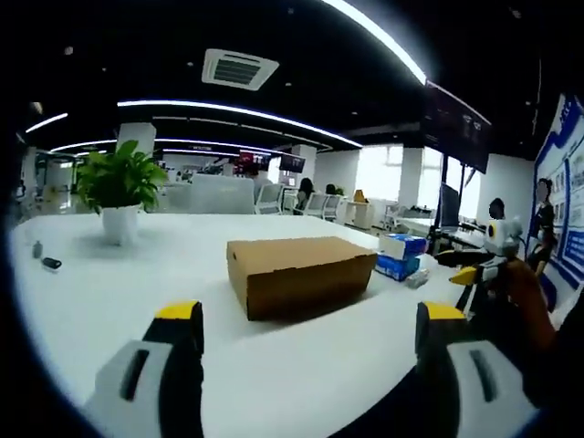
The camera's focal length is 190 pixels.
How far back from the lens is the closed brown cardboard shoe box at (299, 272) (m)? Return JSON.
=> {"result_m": 0.31}
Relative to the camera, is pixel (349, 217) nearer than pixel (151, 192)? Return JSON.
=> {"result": false}
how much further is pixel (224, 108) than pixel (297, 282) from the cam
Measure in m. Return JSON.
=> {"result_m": 2.95}
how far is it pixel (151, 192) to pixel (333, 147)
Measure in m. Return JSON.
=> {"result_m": 5.86}
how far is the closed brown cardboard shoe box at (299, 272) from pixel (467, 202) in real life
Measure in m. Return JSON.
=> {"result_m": 4.34}
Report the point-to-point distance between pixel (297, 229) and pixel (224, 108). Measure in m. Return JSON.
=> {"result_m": 3.70}
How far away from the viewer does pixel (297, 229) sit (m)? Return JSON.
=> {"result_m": 0.99}
